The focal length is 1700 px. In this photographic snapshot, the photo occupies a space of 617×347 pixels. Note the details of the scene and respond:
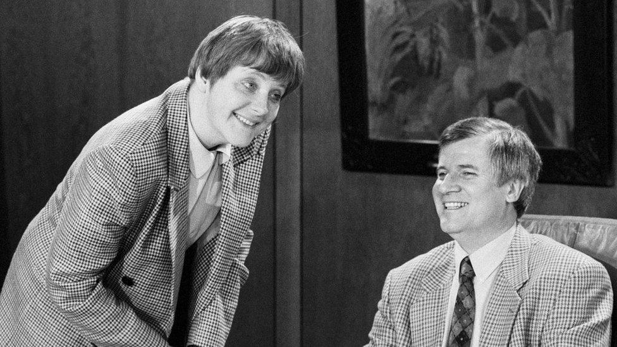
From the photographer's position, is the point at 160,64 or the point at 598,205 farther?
the point at 160,64

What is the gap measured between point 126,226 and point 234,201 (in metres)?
0.51

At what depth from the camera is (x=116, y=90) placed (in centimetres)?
820

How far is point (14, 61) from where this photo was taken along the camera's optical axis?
8.48 metres

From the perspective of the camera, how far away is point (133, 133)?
4113 mm

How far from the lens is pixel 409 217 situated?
686 cm

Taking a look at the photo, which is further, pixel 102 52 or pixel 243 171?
pixel 102 52

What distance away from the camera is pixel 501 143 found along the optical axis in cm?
478

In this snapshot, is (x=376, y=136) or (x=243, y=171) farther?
(x=376, y=136)

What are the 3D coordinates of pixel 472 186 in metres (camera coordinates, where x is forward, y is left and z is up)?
(4.77, -0.46, -0.04)

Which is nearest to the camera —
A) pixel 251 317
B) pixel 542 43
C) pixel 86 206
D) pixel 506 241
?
pixel 86 206

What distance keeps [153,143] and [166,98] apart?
1.03 feet

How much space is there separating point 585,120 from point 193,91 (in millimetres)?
1742

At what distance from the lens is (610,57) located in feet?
18.2

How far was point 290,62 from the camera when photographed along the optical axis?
4.28 m

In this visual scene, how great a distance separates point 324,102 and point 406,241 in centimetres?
72

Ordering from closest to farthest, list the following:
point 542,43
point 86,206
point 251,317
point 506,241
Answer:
point 86,206
point 506,241
point 542,43
point 251,317

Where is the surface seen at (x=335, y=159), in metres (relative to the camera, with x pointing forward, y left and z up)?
(7.21, -0.11, 0.06)

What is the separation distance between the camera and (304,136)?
24.1 ft

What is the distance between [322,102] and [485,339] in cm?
282

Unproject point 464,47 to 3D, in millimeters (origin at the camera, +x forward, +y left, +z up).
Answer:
(6234, -572, 461)

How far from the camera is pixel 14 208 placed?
8617 mm

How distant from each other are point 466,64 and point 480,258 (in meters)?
1.62
